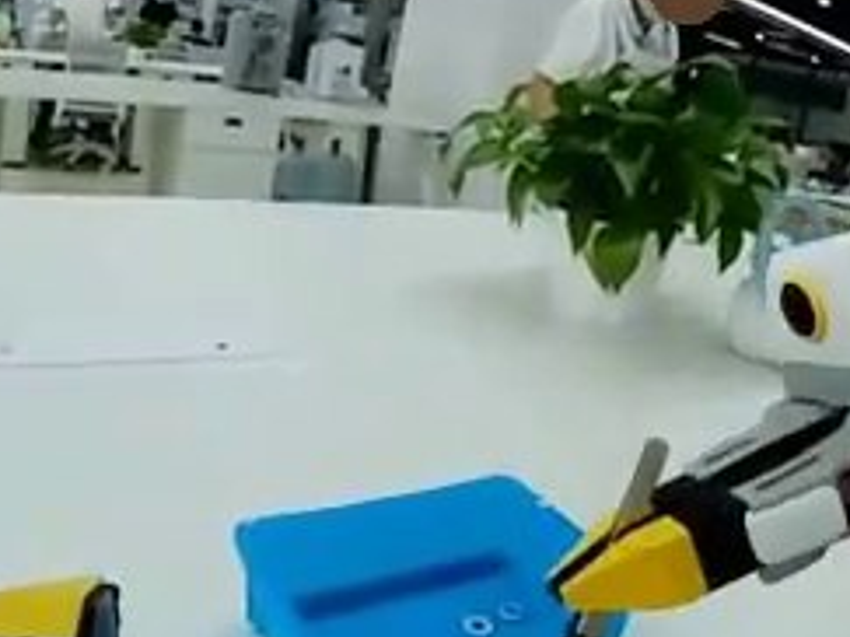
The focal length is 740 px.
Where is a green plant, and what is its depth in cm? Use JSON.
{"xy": [659, 155], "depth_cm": 77.9}
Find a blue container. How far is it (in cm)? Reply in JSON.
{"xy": [372, 593], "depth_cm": 35.1}
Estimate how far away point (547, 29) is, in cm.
311.1
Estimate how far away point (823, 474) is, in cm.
22.2
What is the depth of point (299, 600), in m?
0.328
